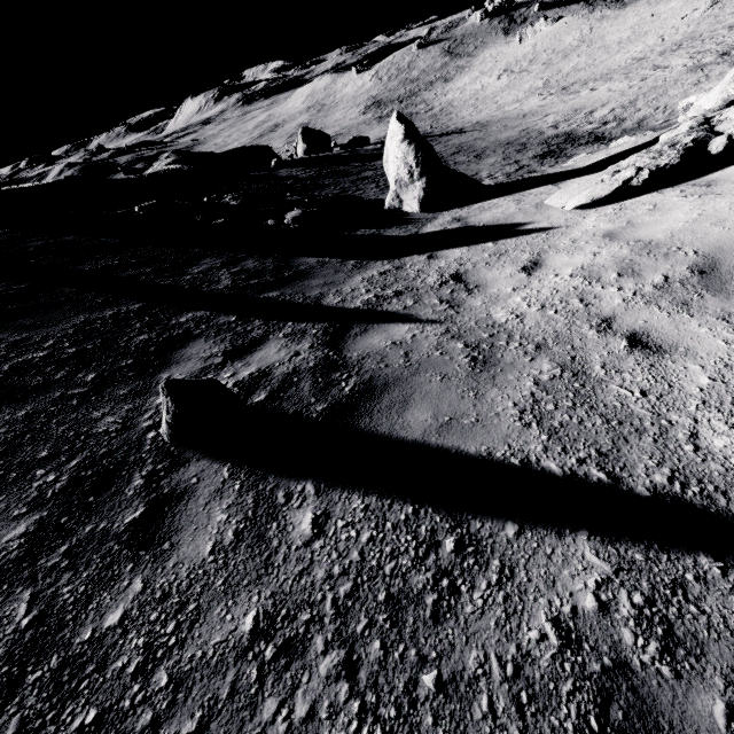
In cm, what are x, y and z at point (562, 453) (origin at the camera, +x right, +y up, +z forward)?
(134, -59, 252)

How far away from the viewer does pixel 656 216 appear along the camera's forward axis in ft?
17.2

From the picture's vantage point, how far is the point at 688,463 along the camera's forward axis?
2.32 metres

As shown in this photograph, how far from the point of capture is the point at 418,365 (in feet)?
12.0

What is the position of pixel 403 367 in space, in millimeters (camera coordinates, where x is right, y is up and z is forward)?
(360, -6, 3656)

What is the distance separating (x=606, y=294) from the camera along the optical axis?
402cm

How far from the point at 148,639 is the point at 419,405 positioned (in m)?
2.26

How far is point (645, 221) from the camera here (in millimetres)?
5207

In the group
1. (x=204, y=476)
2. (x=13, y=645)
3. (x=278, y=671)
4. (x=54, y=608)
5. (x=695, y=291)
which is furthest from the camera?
(x=695, y=291)

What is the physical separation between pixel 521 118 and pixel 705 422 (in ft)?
124

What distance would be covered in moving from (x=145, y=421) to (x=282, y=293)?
3262 mm

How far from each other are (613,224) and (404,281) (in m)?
3.28

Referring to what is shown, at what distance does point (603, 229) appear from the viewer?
5551mm

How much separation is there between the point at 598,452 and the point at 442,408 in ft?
3.69

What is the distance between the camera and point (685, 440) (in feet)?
8.13

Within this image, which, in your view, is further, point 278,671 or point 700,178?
point 700,178

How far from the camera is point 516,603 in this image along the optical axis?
70.1 inches

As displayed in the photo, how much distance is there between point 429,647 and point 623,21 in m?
83.7

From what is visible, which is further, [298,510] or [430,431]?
[430,431]

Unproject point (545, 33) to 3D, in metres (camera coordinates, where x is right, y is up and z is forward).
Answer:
(32.62, 60.94, 67.12)

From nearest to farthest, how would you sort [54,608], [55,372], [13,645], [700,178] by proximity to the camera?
[13,645] < [54,608] < [55,372] < [700,178]

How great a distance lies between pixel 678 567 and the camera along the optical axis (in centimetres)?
183

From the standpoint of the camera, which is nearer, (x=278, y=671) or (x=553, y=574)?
(x=278, y=671)
